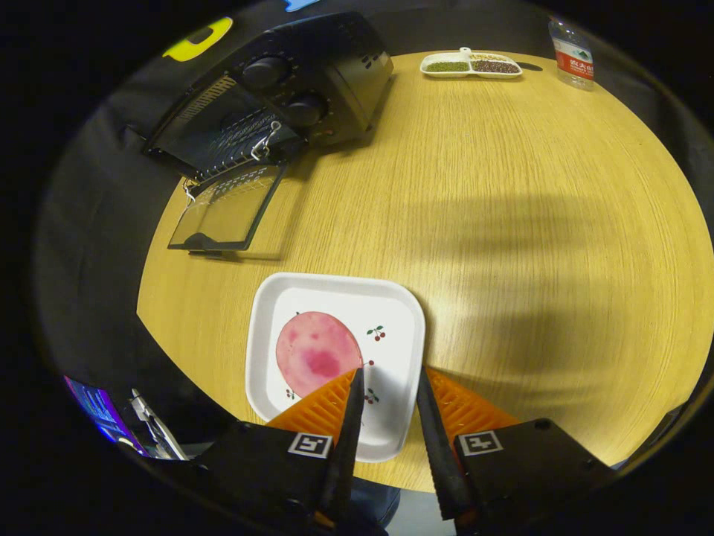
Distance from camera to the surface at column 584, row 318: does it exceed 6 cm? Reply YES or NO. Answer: YES
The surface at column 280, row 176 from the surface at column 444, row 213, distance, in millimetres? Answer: 158 mm
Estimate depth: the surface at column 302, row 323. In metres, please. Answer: 0.194 m
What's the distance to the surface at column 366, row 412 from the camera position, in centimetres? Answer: 15.4 cm
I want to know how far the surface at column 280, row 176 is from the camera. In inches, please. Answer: 8.5 in
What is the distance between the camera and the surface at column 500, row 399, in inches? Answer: 4.7 in
